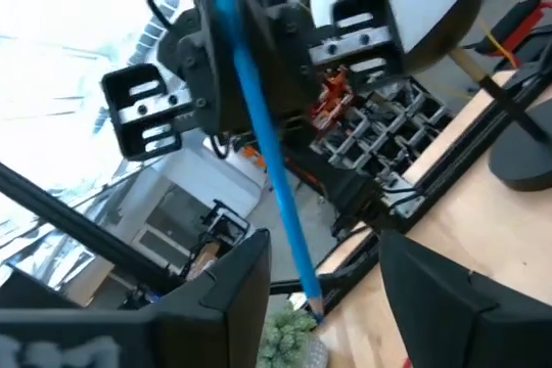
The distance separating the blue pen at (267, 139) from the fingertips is 6cm.
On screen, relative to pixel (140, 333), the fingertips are higher.
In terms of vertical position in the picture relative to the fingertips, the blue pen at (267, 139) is further up.
